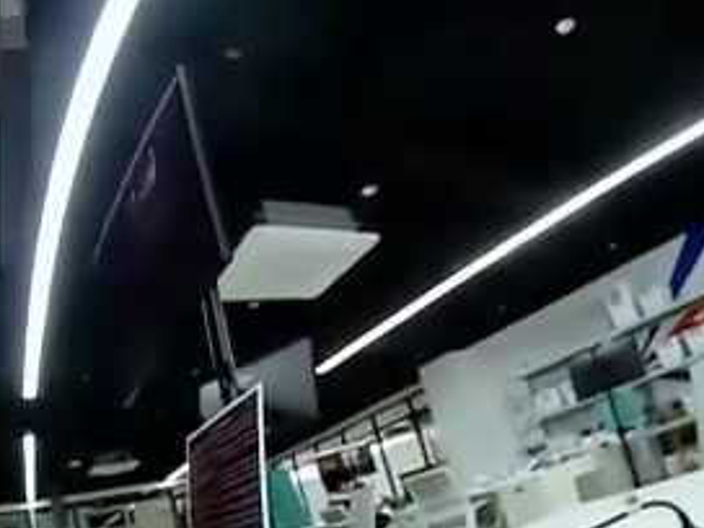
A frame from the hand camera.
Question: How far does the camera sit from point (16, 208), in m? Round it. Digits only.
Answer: 2.86

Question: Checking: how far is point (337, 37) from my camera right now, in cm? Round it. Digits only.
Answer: 261

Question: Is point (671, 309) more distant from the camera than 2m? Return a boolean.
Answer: true

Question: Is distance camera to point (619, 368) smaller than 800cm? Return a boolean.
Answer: true

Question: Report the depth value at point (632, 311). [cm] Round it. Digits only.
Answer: 493

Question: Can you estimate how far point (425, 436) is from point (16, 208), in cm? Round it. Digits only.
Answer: 428

